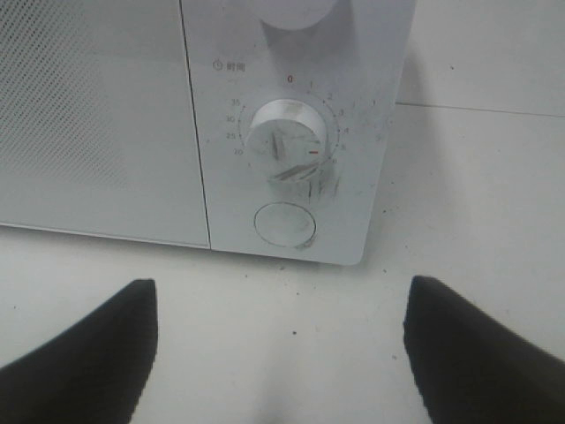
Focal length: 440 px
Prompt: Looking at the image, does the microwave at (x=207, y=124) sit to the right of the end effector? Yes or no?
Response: No

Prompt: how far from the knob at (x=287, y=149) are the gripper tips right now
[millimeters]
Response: Roughly 93 mm

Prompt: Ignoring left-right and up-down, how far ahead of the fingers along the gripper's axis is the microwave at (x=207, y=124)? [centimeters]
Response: Roughly 11 cm

